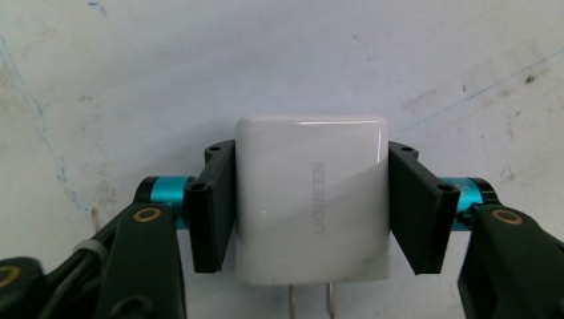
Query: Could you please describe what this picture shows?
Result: A black two-fingered gripper with teal bands is holding a white UGREEN charger with metal prongs above a scuffed, pale surface.
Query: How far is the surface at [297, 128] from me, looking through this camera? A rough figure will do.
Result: 8cm or so.
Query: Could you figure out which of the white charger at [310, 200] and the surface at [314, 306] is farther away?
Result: Probably the surface at [314, 306].
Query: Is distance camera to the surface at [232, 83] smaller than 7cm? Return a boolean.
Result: False
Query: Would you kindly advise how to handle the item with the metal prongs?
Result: Grip it by its sides, avoiding the prongs
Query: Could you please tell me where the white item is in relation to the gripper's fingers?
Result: Between the two fingers
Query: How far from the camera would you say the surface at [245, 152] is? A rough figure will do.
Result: Roughly 8cm from the viewpoint.
